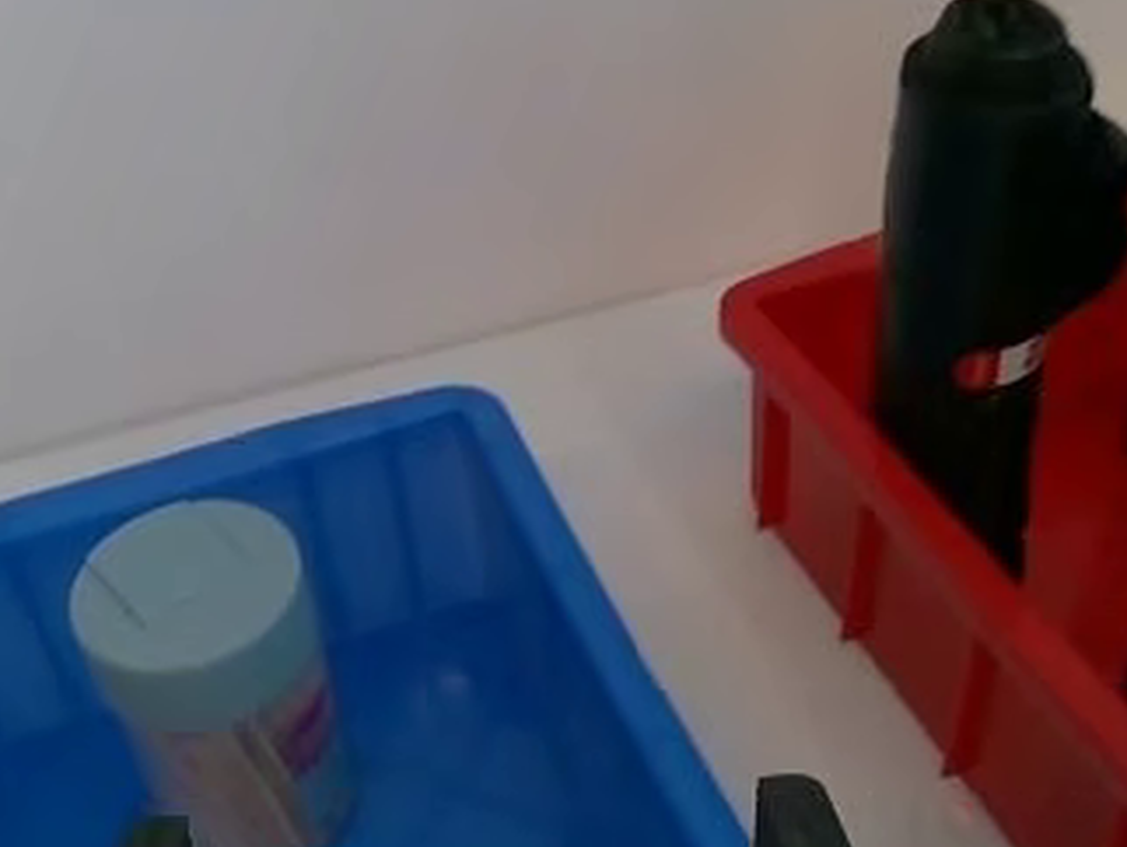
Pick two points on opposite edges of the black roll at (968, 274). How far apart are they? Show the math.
Actual size ≈ 4.3 cm
Edge pixels: (882, 264), (1094, 291)
Size in pixels = √((1094 - 882)² + (291 - 264)²) = 214 px
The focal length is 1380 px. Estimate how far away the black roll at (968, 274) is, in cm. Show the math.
Depth = focal length · actual size / size in pixels = 1380 · 4.3 / 214 = 27.7 cm
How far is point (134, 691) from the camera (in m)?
0.268
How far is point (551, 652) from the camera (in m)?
0.310
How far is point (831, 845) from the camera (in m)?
0.165
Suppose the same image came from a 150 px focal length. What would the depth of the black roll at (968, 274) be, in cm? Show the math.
Depth = focal length · actual size / size in pixels = 150 · 4.3 / 214 = 3.0 cm
